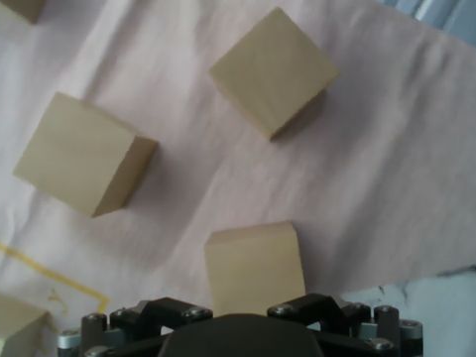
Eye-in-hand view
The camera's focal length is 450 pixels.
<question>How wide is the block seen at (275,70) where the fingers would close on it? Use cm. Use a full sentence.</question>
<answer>The block seen at (275,70) measures 6.1 cm across.</answer>
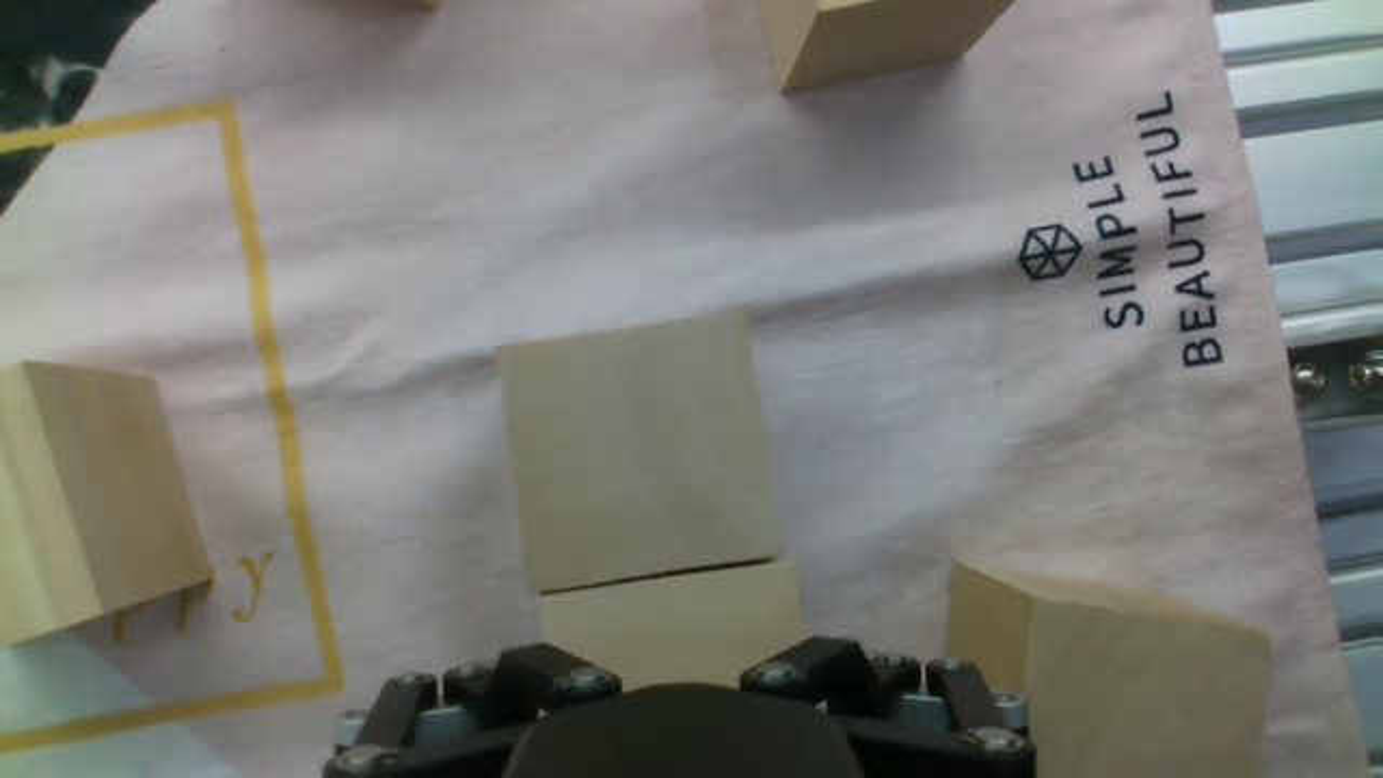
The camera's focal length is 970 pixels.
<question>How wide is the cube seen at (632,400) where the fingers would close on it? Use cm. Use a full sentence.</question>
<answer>The cube seen at (632,400) measures 5.8 cm across.</answer>
